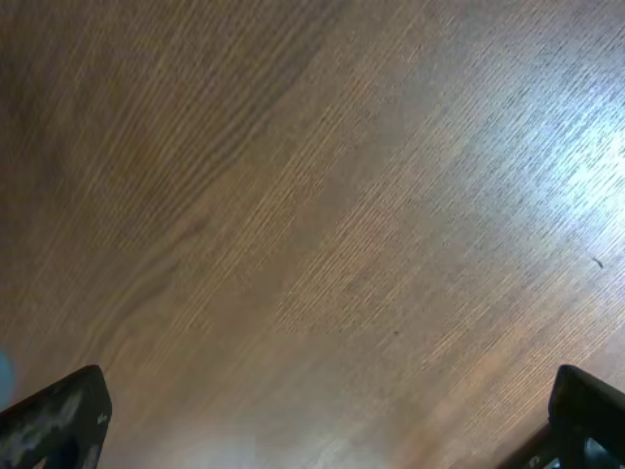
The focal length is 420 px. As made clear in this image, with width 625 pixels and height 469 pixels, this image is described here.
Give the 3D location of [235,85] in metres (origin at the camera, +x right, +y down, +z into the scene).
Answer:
(-0.042, -0.081, 0.233)

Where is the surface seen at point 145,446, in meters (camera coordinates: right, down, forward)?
(-0.129, 0.164, 0.333)

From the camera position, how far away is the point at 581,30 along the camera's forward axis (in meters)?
0.220

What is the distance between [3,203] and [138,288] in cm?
9.1

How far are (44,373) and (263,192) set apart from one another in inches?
8.15

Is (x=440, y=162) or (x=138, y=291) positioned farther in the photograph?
(x=138, y=291)

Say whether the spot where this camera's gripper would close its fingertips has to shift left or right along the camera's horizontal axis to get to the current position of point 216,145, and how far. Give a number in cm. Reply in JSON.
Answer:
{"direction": "left", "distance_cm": 5.9}

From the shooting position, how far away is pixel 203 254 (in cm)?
27.1

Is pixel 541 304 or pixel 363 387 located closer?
pixel 541 304

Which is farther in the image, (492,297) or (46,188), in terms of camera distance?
(492,297)

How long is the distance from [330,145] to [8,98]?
0.580ft

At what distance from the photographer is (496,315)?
0.951 ft

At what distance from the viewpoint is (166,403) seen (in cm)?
31.7

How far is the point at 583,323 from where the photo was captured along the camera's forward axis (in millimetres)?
293

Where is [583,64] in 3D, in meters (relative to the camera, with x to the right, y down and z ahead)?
(0.152, -0.095, 0.227)

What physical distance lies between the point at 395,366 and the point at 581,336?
13.8 cm

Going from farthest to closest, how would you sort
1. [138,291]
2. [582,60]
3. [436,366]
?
[436,366] > [138,291] > [582,60]

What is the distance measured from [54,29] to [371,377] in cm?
28.8

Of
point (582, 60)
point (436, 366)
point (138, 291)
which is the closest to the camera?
point (582, 60)

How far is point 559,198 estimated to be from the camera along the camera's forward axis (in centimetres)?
25.7

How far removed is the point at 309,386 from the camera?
0.311m

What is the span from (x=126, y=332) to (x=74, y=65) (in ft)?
0.554

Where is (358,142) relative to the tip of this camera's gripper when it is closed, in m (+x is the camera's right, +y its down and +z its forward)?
(0.022, -0.088, 0.149)

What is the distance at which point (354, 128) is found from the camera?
0.241m

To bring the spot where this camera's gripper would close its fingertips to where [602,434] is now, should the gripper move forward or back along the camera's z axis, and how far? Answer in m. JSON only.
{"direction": "back", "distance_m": 0.023}

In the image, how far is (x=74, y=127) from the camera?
0.241 meters

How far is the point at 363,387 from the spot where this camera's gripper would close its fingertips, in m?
0.234
